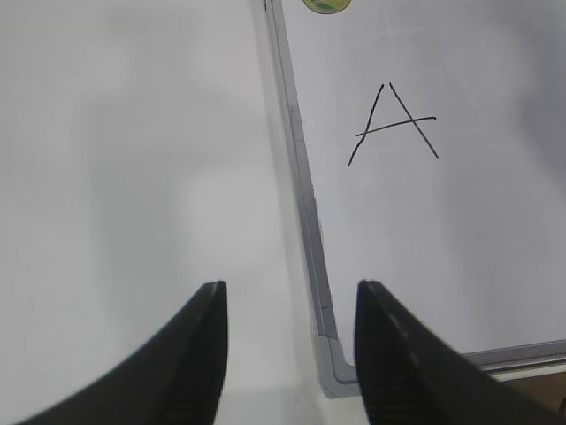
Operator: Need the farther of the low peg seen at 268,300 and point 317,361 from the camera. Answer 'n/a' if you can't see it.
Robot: n/a
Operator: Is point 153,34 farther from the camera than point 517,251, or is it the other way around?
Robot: Point 153,34.
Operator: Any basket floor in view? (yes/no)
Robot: No.
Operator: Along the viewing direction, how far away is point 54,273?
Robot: 41.7 cm.
